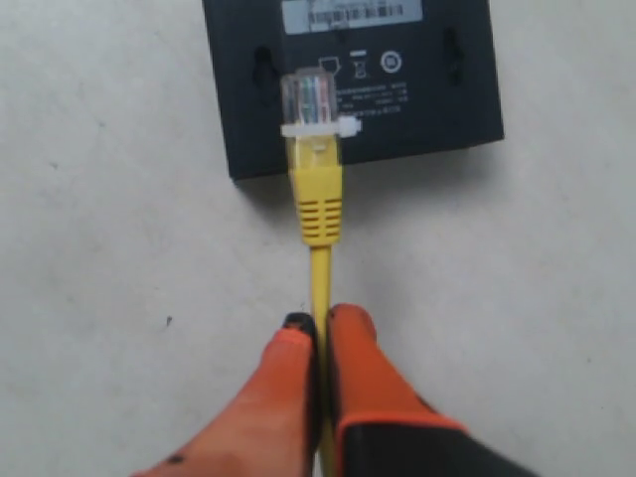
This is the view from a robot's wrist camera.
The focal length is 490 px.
> Which one is farther, camera-wise: the point at column 53, row 355 or the point at column 311, row 356?
The point at column 53, row 355
> Need the camera-distance difference: the point at column 603, row 246 minus the point at column 31, row 173.
2.7 centimeters
> quick q: the black network box near column 397, row 89 under 30 centimeters from the cam?
Yes
> How far back from the lens is the point at column 17, row 87?
14.7 centimeters
> what's the real distance the black network box near column 397, row 89 to the point at column 311, row 356
8.0 centimeters
> distance from camera to the point at column 550, row 238?
17.2 centimeters
> I want to know how far the point at column 453, row 203 is from the camera.
16.7 centimeters
